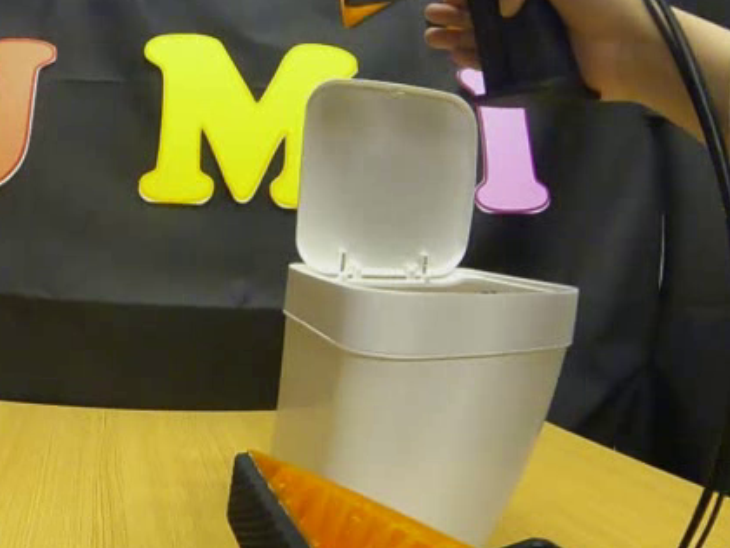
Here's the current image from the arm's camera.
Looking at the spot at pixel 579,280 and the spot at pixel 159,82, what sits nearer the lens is the spot at pixel 159,82.
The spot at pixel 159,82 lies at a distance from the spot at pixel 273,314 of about 42.6 cm.
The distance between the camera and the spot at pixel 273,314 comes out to 79.7 cm.
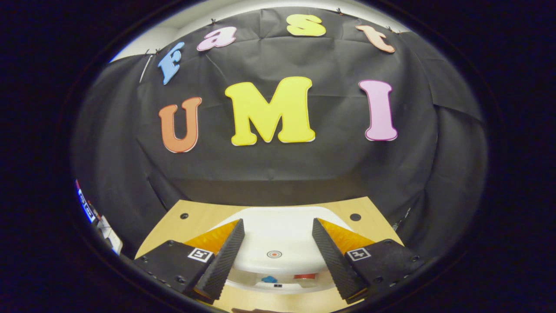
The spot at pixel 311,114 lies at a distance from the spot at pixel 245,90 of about 28.7 cm.
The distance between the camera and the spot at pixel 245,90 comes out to 47.8 cm.
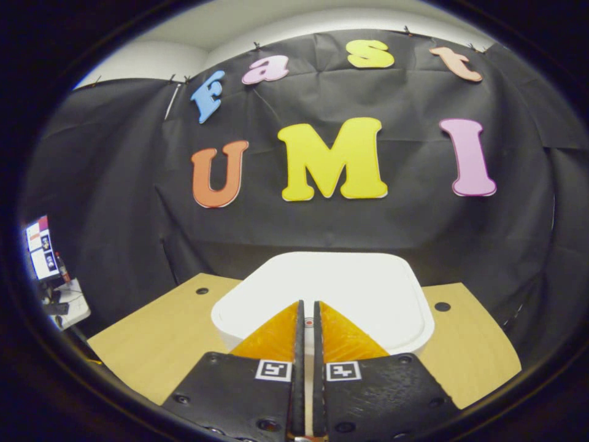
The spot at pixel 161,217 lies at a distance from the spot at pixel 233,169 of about 52.3 cm.
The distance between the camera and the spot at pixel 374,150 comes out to 53.7 cm.
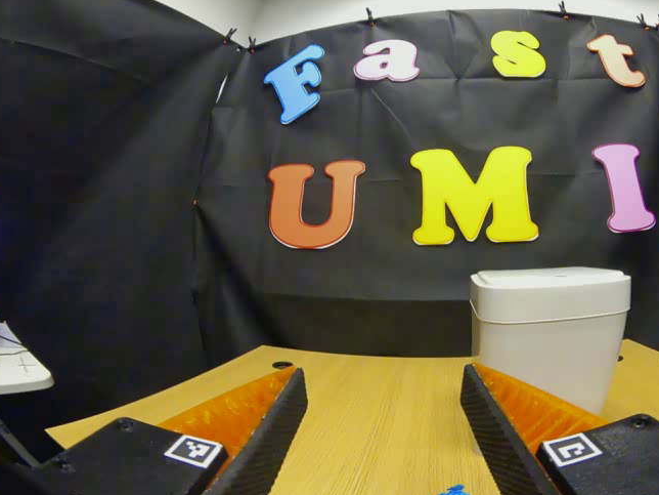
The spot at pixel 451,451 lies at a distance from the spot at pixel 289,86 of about 120.3 cm.
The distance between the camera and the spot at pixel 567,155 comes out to 71.2 cm.
